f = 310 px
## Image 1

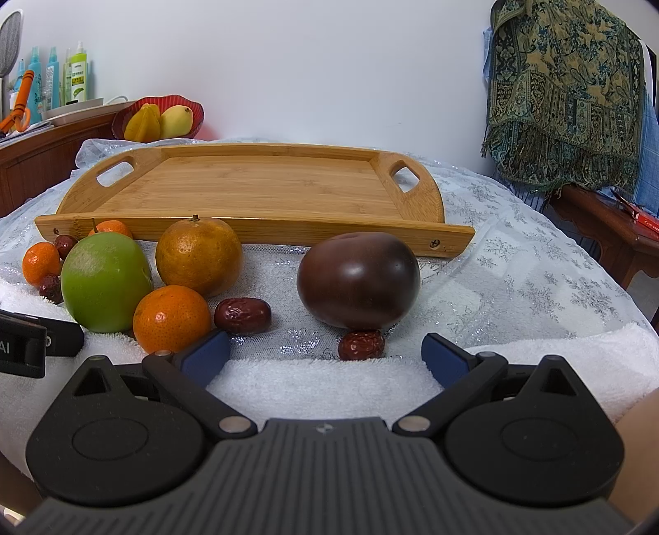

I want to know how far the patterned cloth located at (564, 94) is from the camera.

512 mm

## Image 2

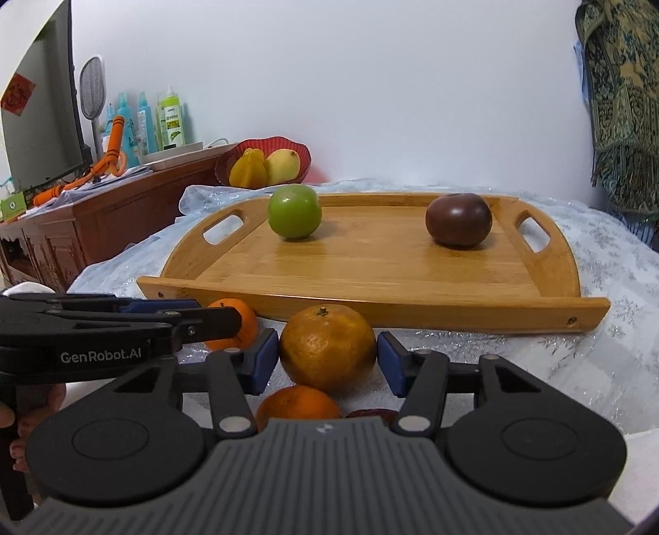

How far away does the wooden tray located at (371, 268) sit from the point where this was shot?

259 mm

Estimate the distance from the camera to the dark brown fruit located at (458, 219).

255 mm

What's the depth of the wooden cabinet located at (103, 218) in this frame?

422 mm

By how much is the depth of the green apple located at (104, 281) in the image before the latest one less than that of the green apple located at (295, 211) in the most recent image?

183 mm

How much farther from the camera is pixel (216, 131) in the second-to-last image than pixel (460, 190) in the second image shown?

192 mm

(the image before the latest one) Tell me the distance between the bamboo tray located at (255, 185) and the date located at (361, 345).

220 mm

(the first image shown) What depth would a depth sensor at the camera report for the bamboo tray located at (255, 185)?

305 mm

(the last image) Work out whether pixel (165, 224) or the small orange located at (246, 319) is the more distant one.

pixel (165, 224)

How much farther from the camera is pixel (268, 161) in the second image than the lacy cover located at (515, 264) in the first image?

371 mm

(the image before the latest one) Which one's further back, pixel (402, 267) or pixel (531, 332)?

pixel (531, 332)

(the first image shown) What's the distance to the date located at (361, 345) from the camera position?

144 mm

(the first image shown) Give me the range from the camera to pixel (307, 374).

127 mm

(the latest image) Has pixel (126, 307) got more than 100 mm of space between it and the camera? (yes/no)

yes

